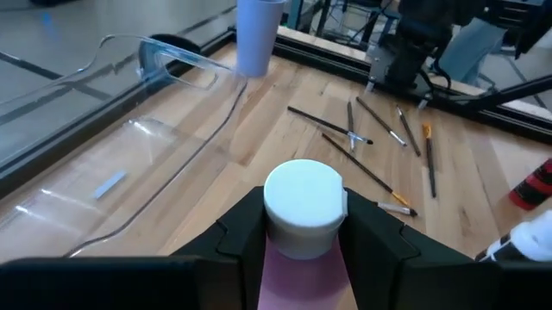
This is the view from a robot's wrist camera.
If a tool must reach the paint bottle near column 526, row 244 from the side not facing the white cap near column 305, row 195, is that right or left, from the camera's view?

Right.

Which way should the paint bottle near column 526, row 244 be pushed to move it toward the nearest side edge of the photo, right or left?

Right.

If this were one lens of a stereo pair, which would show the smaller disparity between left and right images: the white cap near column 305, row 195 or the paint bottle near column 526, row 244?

The paint bottle.

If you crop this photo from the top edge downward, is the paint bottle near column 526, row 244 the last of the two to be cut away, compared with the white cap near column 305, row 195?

Yes.

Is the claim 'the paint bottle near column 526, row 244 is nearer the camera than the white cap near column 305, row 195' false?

Yes.

